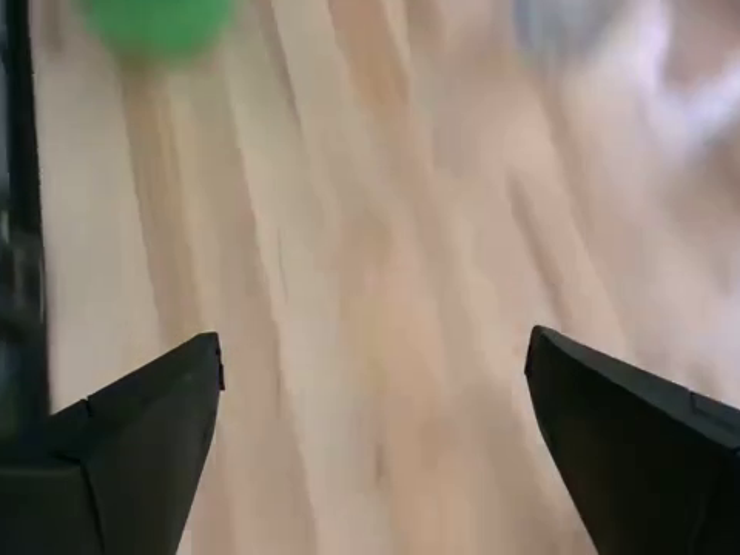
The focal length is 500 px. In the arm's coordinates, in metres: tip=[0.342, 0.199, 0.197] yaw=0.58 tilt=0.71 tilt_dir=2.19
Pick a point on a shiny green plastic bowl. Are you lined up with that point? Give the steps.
Shiny green plastic bowl: at (145, 28)
Where the gripper would land if it went straight down: (369, 422)
Gap right in the picture ≈ -0.145 m
Gap up in the picture ≈ 0.251 m
Picture right, in the arm's axes = (cos(yaw), sin(yaw)) = (cos(0.58), sin(0.58)) = (0.836, 0.548)
Picture up, in the arm's axes = (-sin(yaw), cos(yaw)) = (-0.548, 0.836)
Move = gap right × picture right + gap up × picture up = -0.145 × (0.836, 0.548) + 0.251 × (-0.548, 0.836) = (-0.259, 0.130) m
New position = tip + move = (0.342, 0.199) + (-0.259, 0.130) = (0.083, 0.329) m
Length of the move = √((-0.259)² + 0.130²) = 0.290 m
Lined up (within 0.02 m)? 0.290 ≥ 0.02, so no
